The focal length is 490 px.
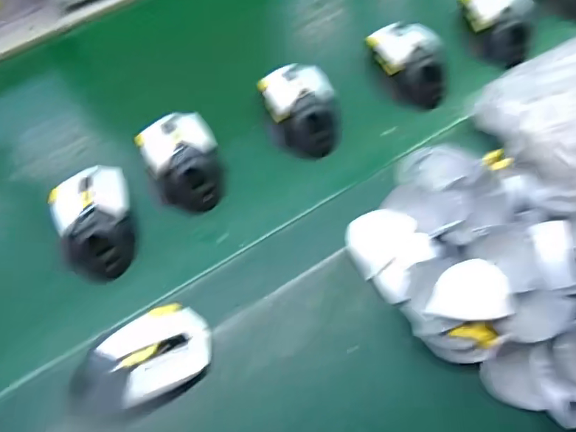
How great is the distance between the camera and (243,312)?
0.438 metres

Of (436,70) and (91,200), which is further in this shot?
(436,70)

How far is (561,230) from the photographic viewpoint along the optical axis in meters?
0.403

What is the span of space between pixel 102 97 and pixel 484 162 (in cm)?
58.0

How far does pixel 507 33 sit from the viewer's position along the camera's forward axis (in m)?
0.556

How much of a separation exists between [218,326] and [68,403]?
13.6 centimetres

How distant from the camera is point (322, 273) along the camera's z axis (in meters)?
0.455

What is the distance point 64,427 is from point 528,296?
0.391 m

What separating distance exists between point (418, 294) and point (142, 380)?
0.235 meters

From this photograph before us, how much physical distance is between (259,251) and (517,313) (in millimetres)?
227

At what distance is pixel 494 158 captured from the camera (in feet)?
1.553

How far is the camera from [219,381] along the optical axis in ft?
1.345

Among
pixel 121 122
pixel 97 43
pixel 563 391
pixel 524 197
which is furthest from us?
pixel 121 122

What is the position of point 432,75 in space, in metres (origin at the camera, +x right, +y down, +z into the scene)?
(0.158, -0.154, 0.536)

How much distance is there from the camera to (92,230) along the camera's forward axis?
1.504ft

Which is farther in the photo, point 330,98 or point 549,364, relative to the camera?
point 330,98

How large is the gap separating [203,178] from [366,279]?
0.192m

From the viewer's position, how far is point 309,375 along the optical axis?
0.415 meters

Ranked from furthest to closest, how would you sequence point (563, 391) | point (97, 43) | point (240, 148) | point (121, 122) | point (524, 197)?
point (121, 122) → point (97, 43) → point (240, 148) → point (524, 197) → point (563, 391)

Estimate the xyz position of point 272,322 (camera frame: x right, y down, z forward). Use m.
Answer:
(-0.014, 0.095, 0.436)

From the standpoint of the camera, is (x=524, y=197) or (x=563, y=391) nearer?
(x=563, y=391)

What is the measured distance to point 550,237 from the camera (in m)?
0.405

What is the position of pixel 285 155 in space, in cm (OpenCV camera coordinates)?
(-0.2, -6.4, 52.1)
